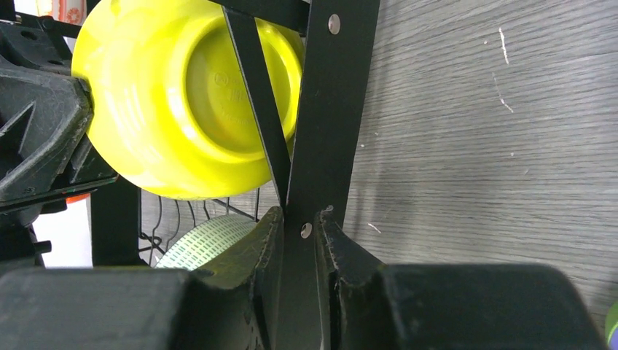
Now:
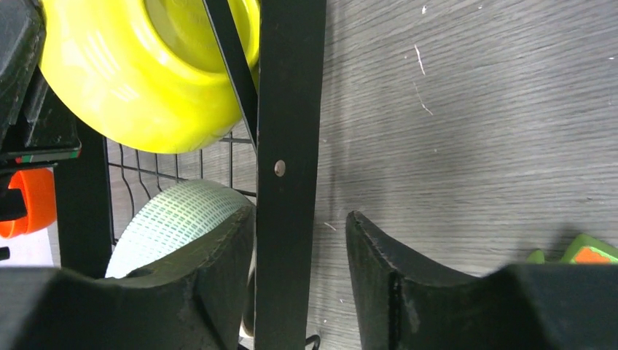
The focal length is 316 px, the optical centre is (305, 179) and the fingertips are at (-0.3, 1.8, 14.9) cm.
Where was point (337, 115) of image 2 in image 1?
[381, 109]
